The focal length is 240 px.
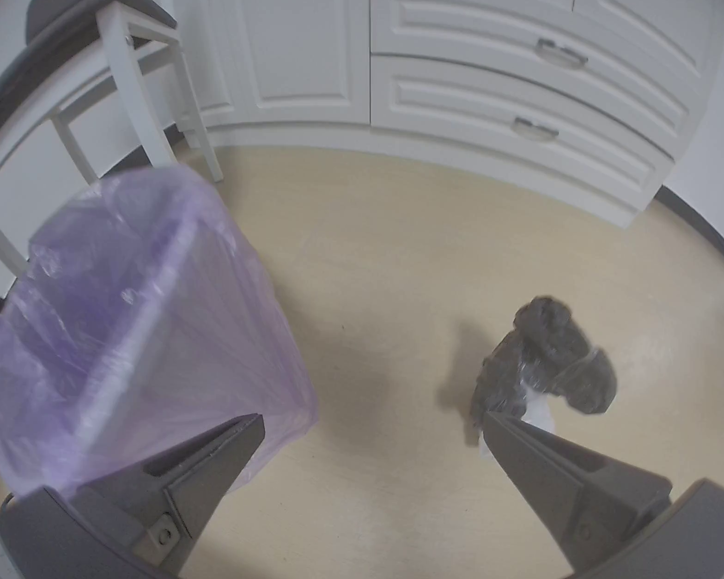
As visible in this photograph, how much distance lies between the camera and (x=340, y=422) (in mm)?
256

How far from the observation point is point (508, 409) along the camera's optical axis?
17.2cm

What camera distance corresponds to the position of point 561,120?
364 millimetres

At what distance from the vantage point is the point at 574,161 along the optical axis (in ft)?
1.36

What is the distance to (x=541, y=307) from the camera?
0.16 m

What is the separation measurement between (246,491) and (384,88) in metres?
0.78

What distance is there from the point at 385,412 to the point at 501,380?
0.458 feet

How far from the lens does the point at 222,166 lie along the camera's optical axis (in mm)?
646

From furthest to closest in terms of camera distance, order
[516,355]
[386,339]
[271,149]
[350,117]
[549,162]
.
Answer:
[271,149], [350,117], [549,162], [386,339], [516,355]

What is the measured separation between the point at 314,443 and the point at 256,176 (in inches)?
25.11

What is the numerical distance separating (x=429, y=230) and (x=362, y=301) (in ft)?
0.66

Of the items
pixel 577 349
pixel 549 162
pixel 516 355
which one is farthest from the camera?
pixel 549 162

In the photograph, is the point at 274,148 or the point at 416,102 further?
the point at 274,148

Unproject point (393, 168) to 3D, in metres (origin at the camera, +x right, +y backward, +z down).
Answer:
(0.080, -0.579, -0.311)

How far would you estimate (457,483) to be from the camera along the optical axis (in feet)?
0.68

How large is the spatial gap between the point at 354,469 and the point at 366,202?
1.539ft

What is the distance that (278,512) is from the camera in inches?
7.69

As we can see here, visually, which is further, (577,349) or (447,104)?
(447,104)

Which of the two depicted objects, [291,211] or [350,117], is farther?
[350,117]

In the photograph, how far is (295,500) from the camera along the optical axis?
0.670 ft

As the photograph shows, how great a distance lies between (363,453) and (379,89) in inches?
27.89

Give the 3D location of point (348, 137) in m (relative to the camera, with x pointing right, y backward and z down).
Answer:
(-0.040, -0.619, -0.436)

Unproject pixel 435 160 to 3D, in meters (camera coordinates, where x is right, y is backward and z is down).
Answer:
(0.197, -0.592, -0.354)
